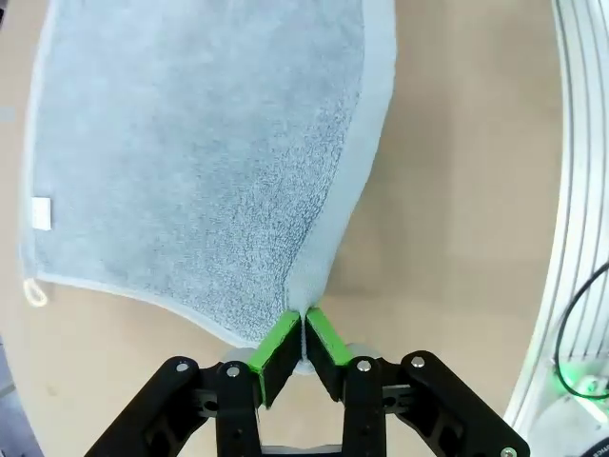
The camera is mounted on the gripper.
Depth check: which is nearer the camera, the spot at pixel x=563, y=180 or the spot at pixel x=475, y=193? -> The spot at pixel x=475, y=193.
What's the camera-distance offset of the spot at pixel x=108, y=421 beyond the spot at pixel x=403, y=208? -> 82 mm.
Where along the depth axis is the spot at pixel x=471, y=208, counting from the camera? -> 219 mm.
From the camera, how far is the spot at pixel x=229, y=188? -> 236 mm.
